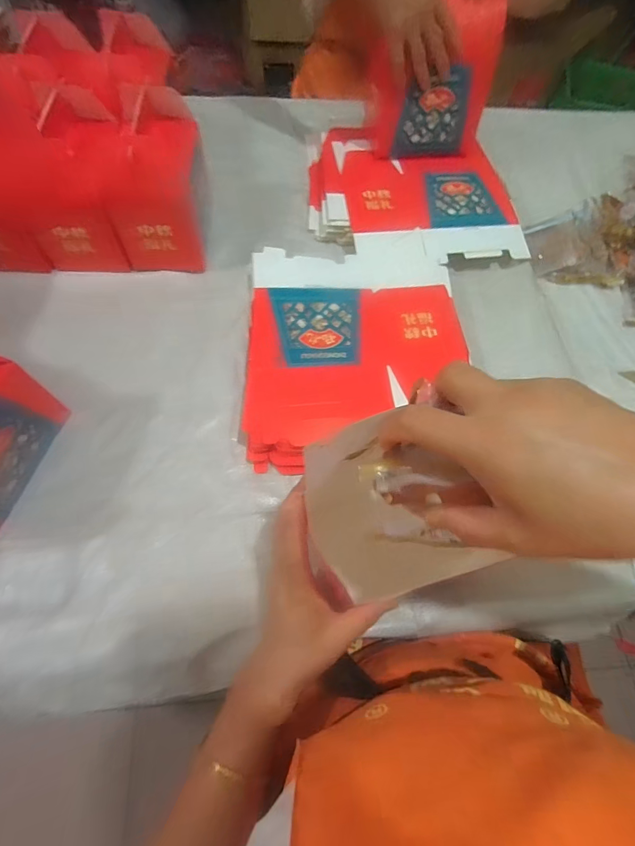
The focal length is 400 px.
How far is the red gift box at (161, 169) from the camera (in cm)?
54.8
